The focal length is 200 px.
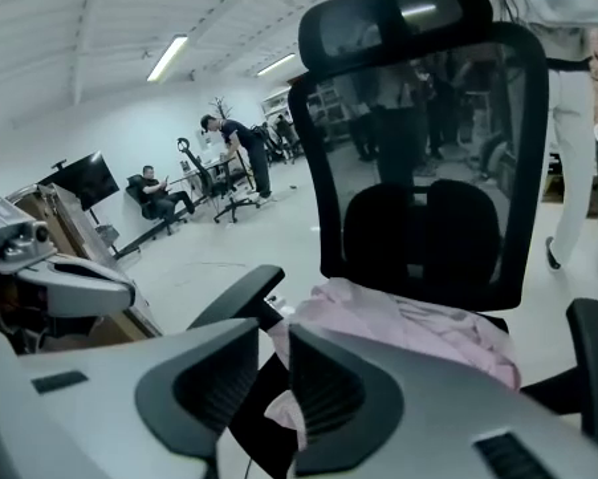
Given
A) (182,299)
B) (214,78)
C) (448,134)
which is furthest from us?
(214,78)

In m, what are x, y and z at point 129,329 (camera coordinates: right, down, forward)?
(-0.635, 0.366, 0.584)

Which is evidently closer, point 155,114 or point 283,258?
point 283,258

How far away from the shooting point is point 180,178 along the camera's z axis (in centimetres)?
317.6

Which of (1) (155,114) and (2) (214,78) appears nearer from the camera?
(1) (155,114)

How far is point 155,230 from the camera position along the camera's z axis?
313.2 centimetres

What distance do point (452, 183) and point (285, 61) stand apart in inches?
225.90

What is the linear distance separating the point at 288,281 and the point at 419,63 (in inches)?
50.55

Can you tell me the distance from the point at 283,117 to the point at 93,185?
379.9 centimetres

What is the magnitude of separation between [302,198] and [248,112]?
13.325ft

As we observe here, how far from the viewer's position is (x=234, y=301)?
0.375 metres

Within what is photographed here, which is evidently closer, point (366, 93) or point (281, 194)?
point (366, 93)

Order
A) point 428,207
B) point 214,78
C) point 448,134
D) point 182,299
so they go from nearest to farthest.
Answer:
point 448,134 → point 428,207 → point 182,299 → point 214,78

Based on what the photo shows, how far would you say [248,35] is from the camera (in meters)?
2.644

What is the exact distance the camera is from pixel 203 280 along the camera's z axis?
1612mm

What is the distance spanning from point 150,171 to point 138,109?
134.3 centimetres

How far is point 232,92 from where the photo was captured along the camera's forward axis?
425.7 cm

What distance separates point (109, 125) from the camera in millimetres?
2182

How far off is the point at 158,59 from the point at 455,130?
11.595 ft

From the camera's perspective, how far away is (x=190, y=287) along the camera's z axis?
1.577m

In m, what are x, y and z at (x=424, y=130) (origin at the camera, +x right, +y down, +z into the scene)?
(0.234, -0.190, 0.304)

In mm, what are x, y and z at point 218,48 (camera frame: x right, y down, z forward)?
(-1517, -3750, 2709)

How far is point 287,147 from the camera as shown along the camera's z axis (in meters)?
4.284
